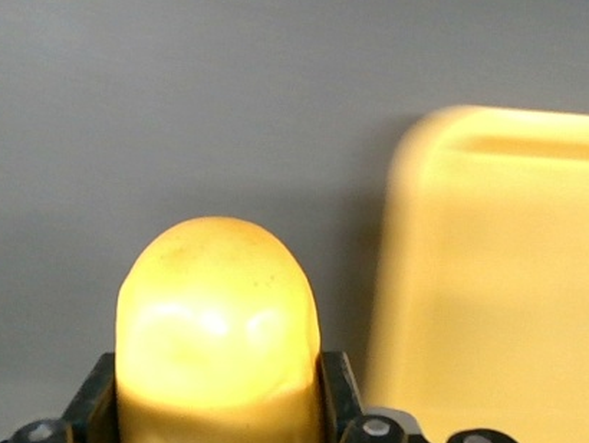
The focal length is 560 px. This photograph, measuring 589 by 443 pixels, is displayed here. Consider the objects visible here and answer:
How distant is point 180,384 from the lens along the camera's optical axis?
13.2cm

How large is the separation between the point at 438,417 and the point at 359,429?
0.221m

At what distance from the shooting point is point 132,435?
0.140 meters

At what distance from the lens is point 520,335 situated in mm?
318

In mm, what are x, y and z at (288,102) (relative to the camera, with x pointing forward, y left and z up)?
(280, 3, 60)

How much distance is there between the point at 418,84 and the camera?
0.286 metres

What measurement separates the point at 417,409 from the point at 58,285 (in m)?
0.199

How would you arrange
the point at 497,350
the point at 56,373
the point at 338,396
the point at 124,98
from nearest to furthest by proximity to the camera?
the point at 338,396 < the point at 124,98 < the point at 56,373 < the point at 497,350

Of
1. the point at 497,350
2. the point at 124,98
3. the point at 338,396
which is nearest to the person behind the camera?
the point at 338,396

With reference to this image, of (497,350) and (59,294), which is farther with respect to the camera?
(497,350)

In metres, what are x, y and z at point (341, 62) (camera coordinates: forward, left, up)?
(0.279, -0.023, 0.080)

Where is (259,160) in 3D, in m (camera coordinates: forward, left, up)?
(0.285, 0.018, 0.032)

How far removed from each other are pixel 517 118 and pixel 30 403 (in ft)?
0.960

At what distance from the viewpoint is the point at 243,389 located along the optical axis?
0.134 metres

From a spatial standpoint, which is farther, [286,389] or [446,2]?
[446,2]

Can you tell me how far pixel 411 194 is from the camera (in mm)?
297

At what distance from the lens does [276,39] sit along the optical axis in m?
0.273

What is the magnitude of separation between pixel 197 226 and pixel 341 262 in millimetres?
162

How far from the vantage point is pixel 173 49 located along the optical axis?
26.8 centimetres

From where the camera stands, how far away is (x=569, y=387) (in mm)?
329

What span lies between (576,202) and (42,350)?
0.298m

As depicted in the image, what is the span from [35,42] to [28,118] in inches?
1.47
